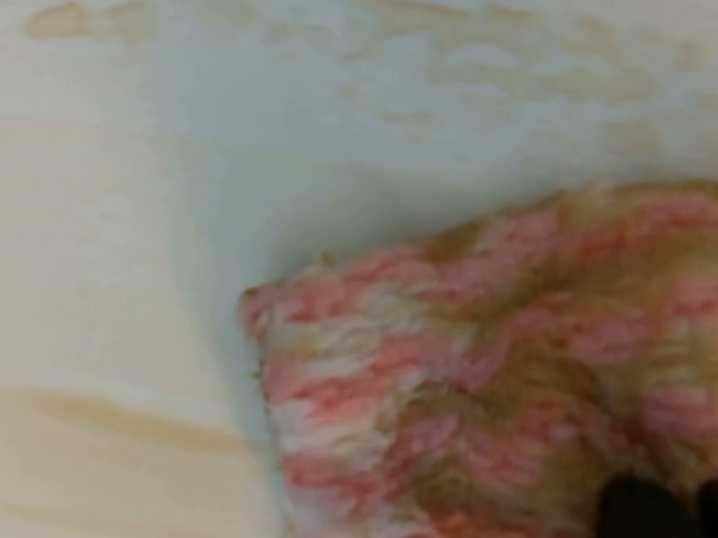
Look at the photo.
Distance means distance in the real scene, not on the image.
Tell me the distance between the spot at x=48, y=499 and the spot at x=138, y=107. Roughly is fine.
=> 7 cm
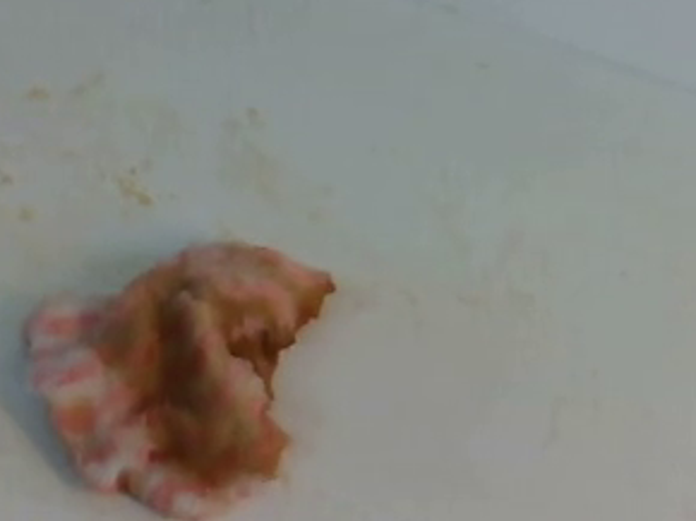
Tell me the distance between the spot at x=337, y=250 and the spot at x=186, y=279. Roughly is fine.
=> 7 cm
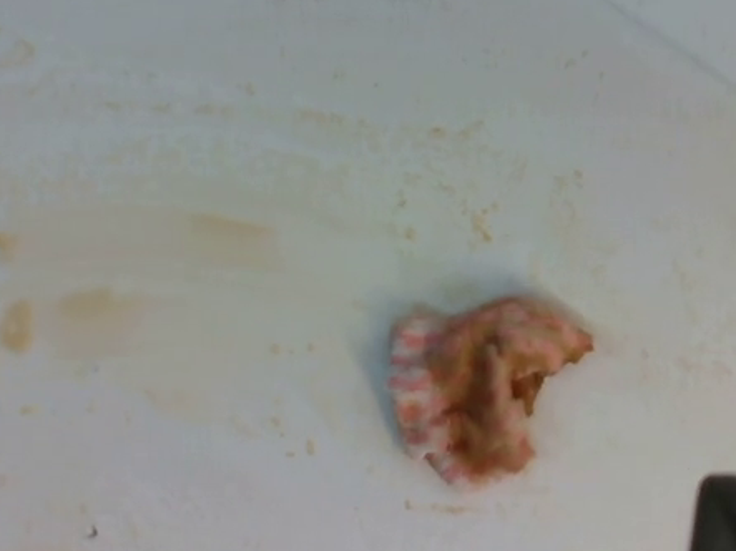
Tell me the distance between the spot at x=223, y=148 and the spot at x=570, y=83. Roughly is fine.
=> 20 cm
